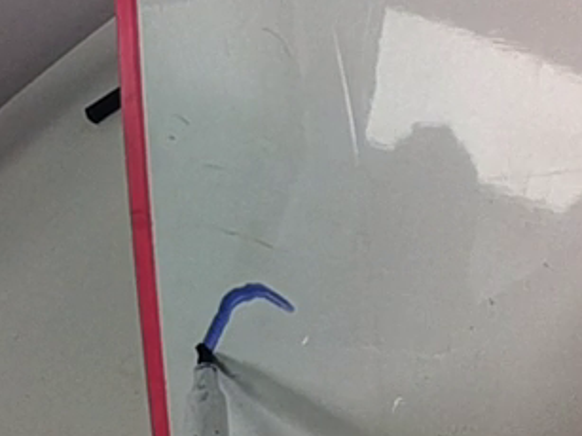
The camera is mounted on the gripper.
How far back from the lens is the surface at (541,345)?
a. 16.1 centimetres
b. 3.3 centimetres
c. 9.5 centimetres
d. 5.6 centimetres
c
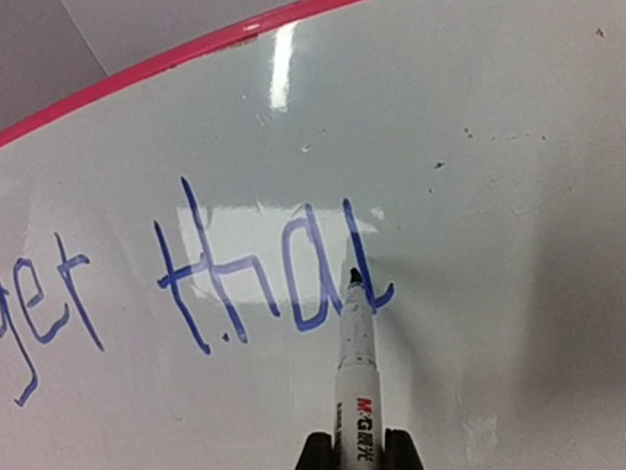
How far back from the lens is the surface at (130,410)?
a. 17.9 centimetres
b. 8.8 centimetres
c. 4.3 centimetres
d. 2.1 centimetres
a
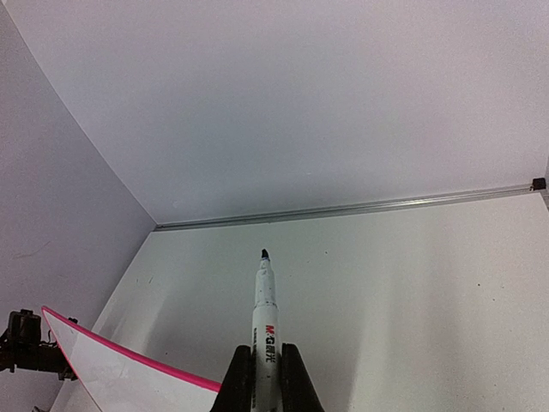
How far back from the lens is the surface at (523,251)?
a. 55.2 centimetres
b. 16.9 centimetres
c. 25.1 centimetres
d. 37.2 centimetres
d
